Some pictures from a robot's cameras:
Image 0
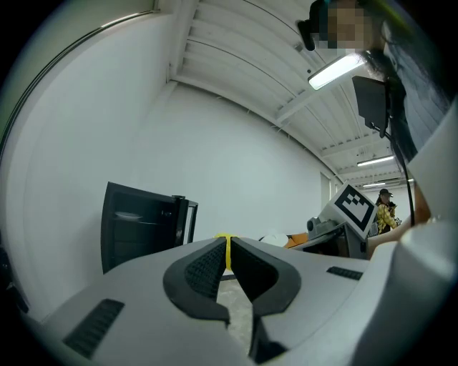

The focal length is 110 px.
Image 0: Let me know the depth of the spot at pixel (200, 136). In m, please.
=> about 1.4m
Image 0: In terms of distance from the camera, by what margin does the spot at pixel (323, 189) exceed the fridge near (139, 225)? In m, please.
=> about 2.0m
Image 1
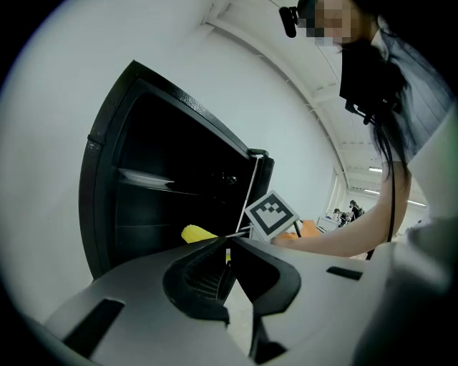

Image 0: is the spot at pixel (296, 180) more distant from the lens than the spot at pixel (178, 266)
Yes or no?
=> yes
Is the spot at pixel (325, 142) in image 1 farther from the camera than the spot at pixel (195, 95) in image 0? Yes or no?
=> yes
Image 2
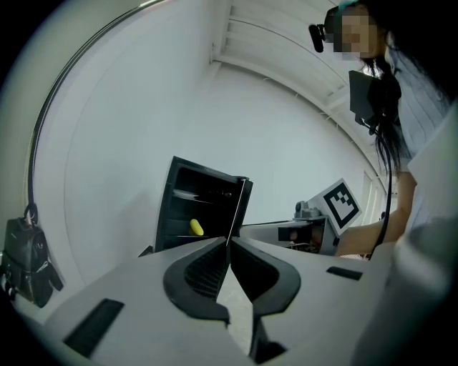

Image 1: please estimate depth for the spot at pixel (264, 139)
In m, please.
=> about 1.1m
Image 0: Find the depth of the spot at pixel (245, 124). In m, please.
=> about 1.7m
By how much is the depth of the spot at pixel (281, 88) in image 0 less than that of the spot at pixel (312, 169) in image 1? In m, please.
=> 0.4m
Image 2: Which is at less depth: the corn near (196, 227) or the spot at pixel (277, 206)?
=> the corn near (196, 227)
